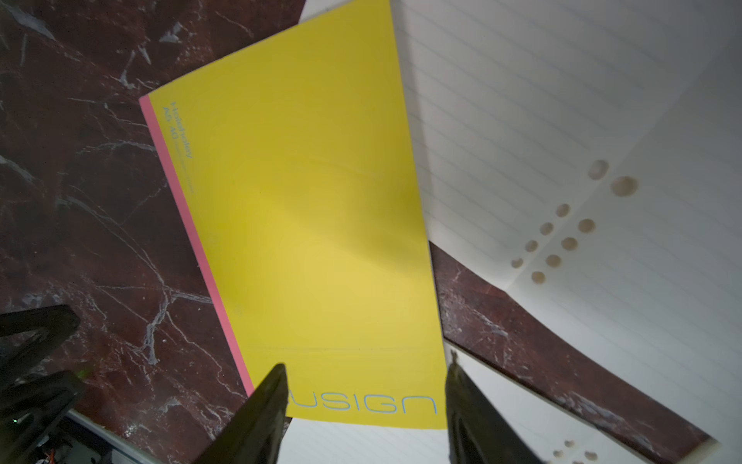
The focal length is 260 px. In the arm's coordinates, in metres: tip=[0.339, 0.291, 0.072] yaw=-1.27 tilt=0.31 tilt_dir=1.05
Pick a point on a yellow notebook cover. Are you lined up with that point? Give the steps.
Yellow notebook cover: pixel (279, 131)
Going straight down, the gripper lands at: (386, 301)
Gap right in the image ≈ -0.058 m
Gap up in the image ≈ 0.085 m
Image right, in the arm's axes = (cos(yaw), sin(yaw)) = (cos(-1.27), sin(-1.27)) = (0.296, -0.955)
Image up, in the arm's axes = (-sin(yaw), cos(yaw)) = (0.955, 0.296)
Move = gap right × image right + gap up × image up = -0.058 × (0.296, -0.955) + 0.085 × (0.955, 0.296) = (0.064, 0.081) m
Target = tip + move = (0.339, 0.291) + (0.064, 0.081) = (0.403, 0.372) m
Distance to move = √(0.064² + 0.081²) = 0.103 m
Lined up (within 0.02 m)? 0.103 ≥ 0.02, so no
